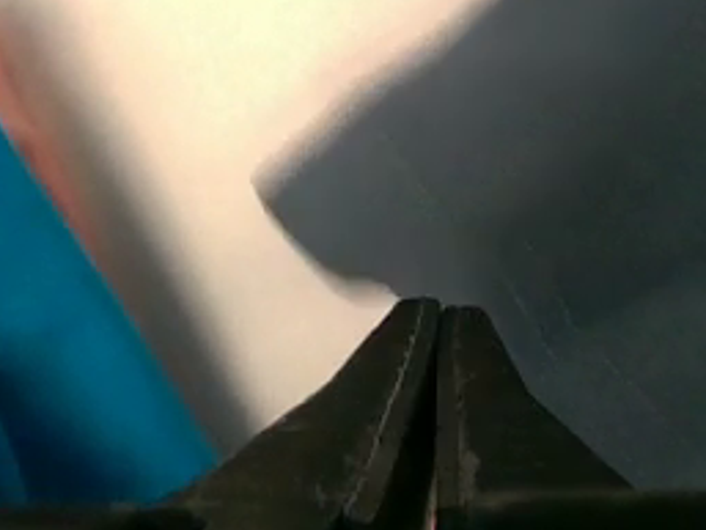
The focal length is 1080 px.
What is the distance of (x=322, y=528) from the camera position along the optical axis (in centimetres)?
7.4

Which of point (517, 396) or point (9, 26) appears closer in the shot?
point (517, 396)

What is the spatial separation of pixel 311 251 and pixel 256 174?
0.016 m

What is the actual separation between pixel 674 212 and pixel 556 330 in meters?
0.027

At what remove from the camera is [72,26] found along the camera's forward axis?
18.6cm

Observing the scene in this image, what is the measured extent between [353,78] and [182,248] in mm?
44

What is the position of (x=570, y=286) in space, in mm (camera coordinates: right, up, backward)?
(34, -3, -164)

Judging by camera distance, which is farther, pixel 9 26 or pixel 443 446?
pixel 9 26

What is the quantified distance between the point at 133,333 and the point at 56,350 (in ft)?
0.040

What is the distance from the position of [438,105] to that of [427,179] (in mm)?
12

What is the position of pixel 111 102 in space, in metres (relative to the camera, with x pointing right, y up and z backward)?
(-0.041, 0.028, -0.187)

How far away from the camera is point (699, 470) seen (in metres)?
0.164

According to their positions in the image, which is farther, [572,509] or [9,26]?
[9,26]

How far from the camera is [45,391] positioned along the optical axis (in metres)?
0.180

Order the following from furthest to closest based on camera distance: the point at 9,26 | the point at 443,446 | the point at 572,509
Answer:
the point at 9,26
the point at 443,446
the point at 572,509

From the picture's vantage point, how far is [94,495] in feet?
0.587

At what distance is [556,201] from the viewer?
161mm

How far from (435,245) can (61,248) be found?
0.195ft

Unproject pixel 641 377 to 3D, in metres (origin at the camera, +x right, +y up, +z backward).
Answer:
(0.045, -0.017, -0.163)

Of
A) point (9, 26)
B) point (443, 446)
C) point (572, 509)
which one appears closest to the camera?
point (572, 509)

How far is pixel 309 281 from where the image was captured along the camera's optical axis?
7.13 inches

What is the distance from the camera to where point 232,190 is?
18.3cm

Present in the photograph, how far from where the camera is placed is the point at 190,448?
0.183 m
